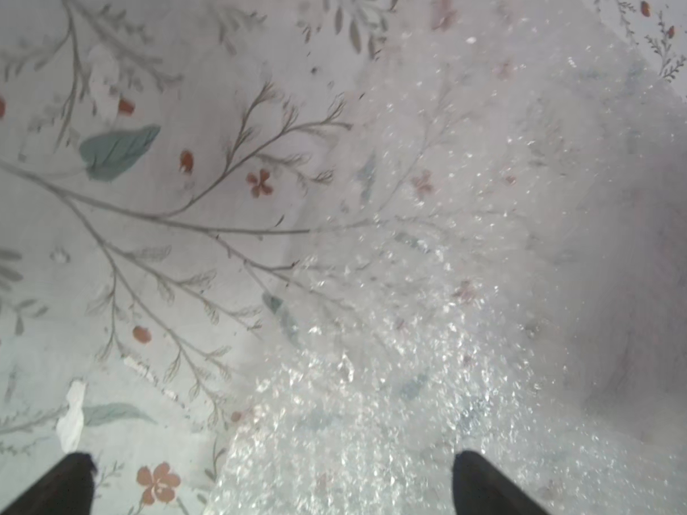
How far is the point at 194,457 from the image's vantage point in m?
0.163

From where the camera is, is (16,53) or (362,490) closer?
(16,53)

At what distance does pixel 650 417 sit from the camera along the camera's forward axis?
0.944ft

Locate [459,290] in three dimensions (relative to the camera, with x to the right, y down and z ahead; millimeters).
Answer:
(59, 16, 214)

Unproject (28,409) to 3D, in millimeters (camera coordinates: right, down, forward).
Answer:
(-124, 56, 133)

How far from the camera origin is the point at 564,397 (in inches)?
9.95

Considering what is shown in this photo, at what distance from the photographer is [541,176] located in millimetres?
229

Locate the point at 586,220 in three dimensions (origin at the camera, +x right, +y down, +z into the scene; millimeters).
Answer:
(140, -20, 247)

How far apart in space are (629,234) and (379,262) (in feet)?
0.565

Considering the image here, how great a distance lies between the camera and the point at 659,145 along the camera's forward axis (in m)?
0.266

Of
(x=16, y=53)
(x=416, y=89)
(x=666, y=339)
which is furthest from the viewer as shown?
(x=666, y=339)

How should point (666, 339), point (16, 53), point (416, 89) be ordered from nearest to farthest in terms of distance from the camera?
point (16, 53), point (416, 89), point (666, 339)

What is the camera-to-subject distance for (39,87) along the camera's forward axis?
0.411 ft

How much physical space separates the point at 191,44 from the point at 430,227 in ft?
0.446

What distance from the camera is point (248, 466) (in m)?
0.173

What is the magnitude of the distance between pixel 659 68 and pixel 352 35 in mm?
204

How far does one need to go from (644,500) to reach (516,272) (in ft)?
0.635

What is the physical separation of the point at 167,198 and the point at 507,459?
0.758 feet

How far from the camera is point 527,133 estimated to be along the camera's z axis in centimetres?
22.2

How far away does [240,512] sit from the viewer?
17.4 centimetres

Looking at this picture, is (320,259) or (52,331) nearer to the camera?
(52,331)

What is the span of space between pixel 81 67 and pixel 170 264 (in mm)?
77
